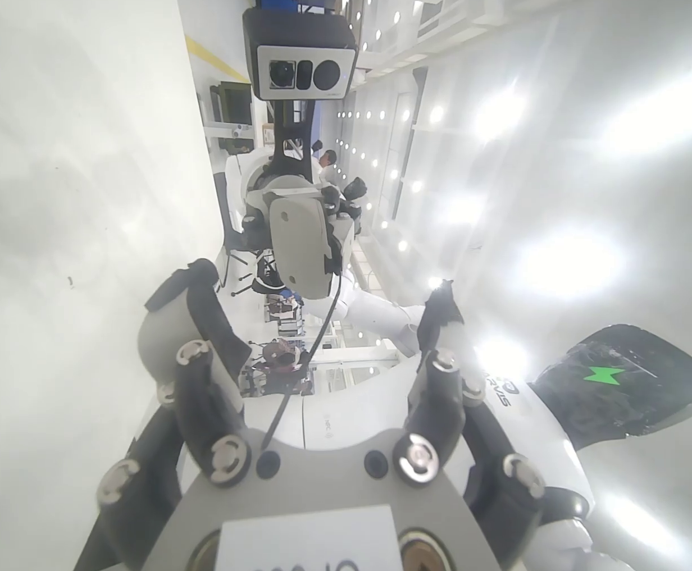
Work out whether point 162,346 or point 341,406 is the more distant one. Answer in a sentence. Comparing how far point 162,346 and point 341,406 are from the camera, the farther is point 341,406.
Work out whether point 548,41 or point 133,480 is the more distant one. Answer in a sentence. Comparing how far point 548,41 and point 133,480 are from the camera, the farther is point 548,41.
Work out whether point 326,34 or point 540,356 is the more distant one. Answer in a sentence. Comparing how far point 326,34 and point 540,356 are from the camera, the farther is point 540,356.
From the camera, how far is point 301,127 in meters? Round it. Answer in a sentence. The distance between the lens and point 301,127 is 0.21 meters.
